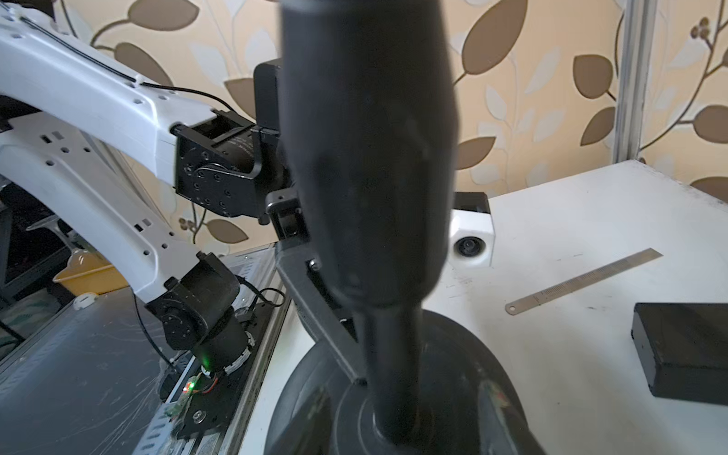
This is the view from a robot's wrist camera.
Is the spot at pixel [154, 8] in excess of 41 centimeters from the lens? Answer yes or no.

yes

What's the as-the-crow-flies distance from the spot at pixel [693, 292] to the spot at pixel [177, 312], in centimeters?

It's about 59.6 centimeters.

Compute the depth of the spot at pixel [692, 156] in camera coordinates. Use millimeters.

Maybe 447 millimeters.

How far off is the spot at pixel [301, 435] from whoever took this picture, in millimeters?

The camera is 76 millimeters from the spot at pixel [301, 435].

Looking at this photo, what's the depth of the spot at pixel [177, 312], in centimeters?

Approximately 38.9 centimeters.

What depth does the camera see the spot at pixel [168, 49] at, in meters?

Close to 0.594 meters.

